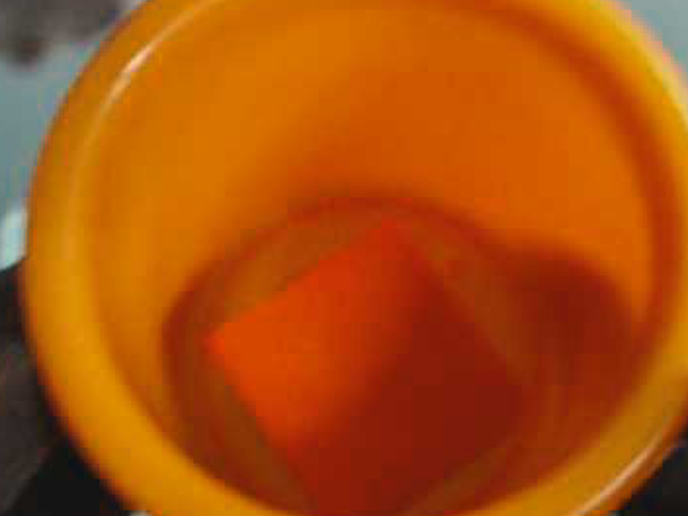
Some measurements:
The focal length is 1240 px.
At what distance from the camera does the spot at pixel 122,344 appear? Reply in plain English.
=> In this image, the depth of the spot at pixel 122,344 is roughly 106 mm.
In this picture, how far from the camera is the cup @ 380,245? Reply in plain English. Not visible? Then just say "none".
=> The depth of the cup @ 380,245 is 131 mm.
Camera-to-spot at pixel 47,319 range? Reply in plain English.
=> Along the camera's viewing axis, the spot at pixel 47,319 is 97 mm out.
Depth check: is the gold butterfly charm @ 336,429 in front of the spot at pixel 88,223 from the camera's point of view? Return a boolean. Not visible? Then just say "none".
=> none
